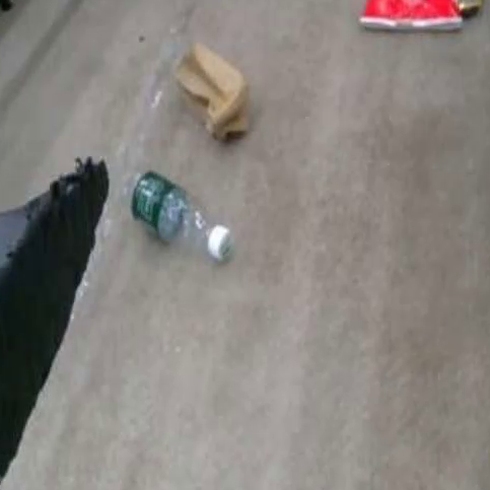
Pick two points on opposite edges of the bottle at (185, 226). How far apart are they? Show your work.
Real size ≈ 15.2 cm
Edge pixels: (136, 183), (223, 260)
Apparent size = sqrt((223 - 136)^2 + (260 - 183)^2) = 116 px
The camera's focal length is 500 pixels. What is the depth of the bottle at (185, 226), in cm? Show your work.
Distance = focal length * real size / apparent size = 500 * 15.2 / 116 = 65.5 cm
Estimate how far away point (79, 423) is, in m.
0.590
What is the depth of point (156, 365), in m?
0.610
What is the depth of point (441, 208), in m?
0.639
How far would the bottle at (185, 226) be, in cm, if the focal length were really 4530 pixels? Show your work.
Distance = focal length * real size / apparent size = 4530 * 15.2 / 116 = 593.6 cm
